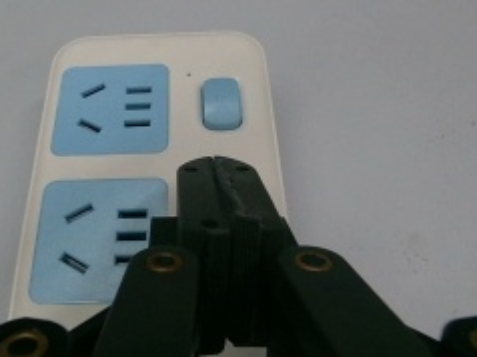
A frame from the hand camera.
Prompt: Does the blue switch at pixel <221, 95> fit in 3 cm of space side to side? Answer yes or no.
Response: yes

Prompt: Tell me how far it is between the power strip at pixel <157, 103> and the blue switch at pixel <221, 95>. Use cm.
Response: ~1.9 cm

Prompt: Please report the distance between the lens and the blue switch at pixel <221, 95>. Use cm.
Response: I'd estimate 13.1 cm.

